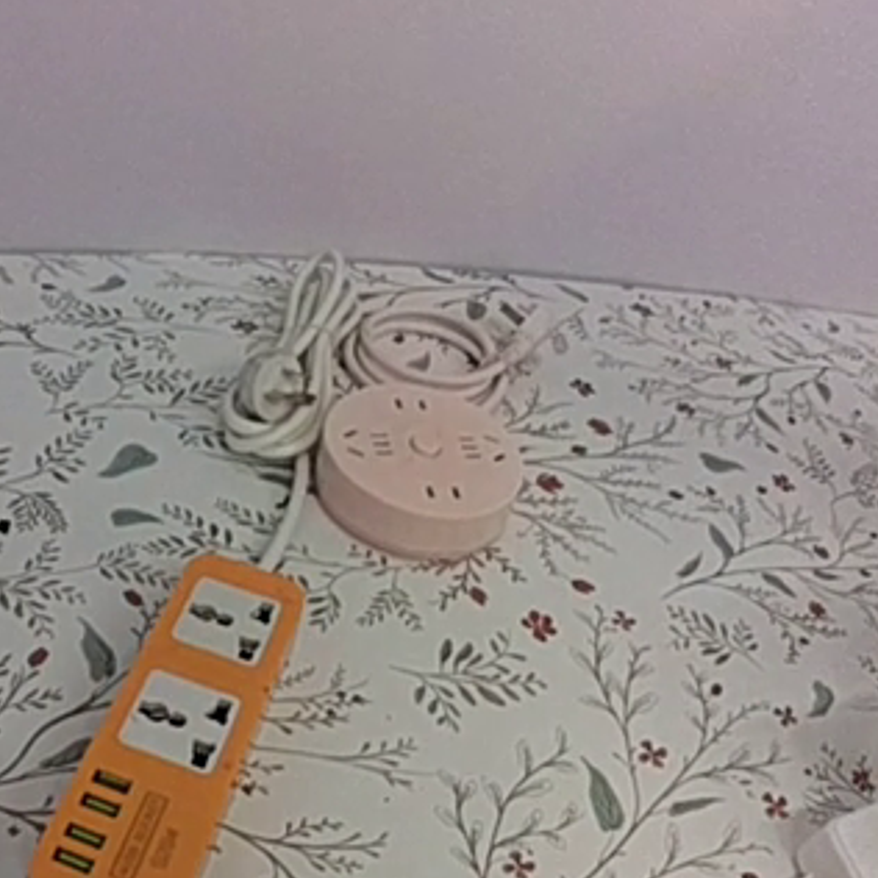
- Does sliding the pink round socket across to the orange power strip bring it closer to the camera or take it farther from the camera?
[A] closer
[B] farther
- A
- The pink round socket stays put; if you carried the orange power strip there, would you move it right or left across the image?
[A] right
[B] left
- A
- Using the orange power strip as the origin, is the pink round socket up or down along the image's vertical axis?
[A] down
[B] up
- B
